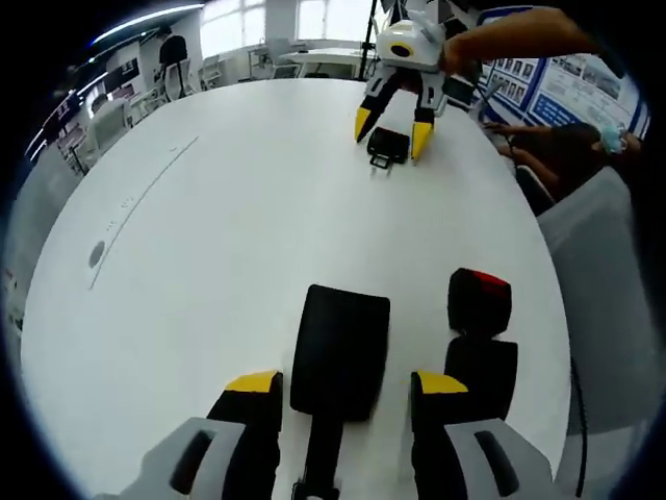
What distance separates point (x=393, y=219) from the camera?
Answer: 7.9 in
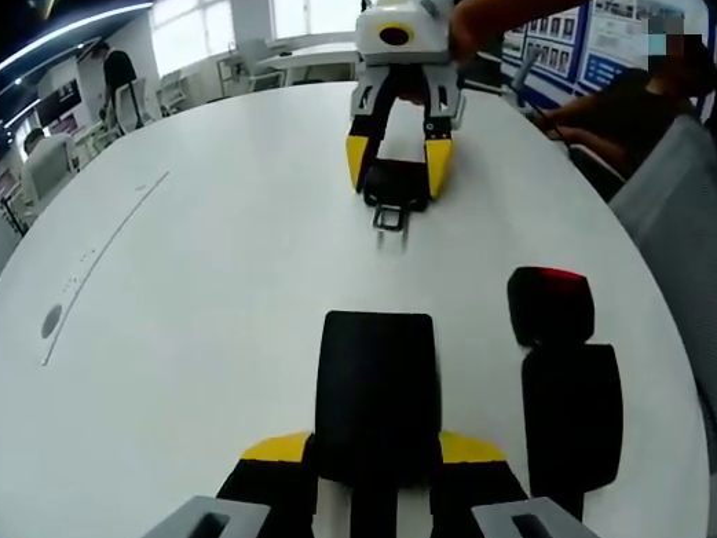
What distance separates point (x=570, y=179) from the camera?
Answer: 10.9 in
